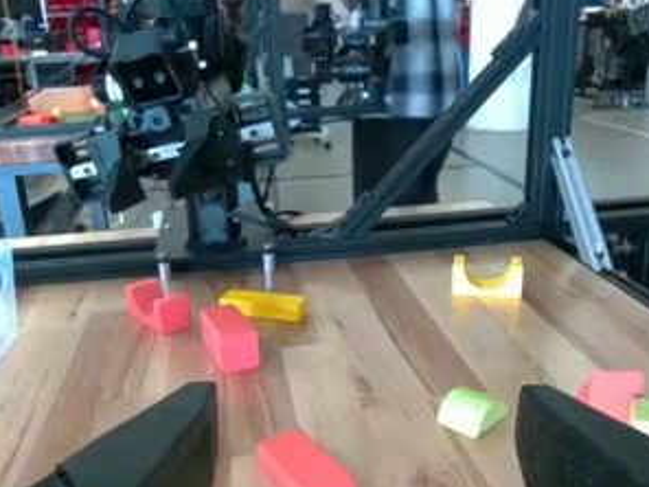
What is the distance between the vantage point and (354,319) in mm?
597

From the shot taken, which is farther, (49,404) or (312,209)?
(312,209)

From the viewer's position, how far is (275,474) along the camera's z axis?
386 millimetres

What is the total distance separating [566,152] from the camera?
754 mm

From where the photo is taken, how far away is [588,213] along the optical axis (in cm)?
70.4

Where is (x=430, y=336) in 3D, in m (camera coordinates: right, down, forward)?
(0.084, 0.075, 0.562)

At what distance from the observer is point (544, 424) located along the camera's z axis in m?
0.097

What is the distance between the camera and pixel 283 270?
2.353ft

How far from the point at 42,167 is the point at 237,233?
3.535 feet

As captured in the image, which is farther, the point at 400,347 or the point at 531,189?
the point at 531,189

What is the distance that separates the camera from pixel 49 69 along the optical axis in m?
3.860

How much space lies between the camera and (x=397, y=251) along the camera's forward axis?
2.496ft

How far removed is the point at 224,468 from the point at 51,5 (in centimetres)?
389.9

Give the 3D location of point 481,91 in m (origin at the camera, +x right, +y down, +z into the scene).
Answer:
(0.164, -0.158, 0.759)

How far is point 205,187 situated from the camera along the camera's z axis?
586 millimetres

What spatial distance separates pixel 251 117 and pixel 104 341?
0.716 ft

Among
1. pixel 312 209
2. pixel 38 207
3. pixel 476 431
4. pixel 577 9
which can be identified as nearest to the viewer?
pixel 476 431

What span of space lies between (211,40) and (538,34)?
0.350 metres

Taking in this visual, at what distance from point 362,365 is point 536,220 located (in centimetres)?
34.5

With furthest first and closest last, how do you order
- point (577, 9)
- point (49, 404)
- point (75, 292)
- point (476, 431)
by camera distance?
point (577, 9)
point (75, 292)
point (49, 404)
point (476, 431)

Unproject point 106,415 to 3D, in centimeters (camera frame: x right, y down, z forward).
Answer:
(-14.5, 11.5, 46.3)

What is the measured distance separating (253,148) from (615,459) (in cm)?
52.8

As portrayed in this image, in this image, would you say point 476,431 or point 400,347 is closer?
point 476,431
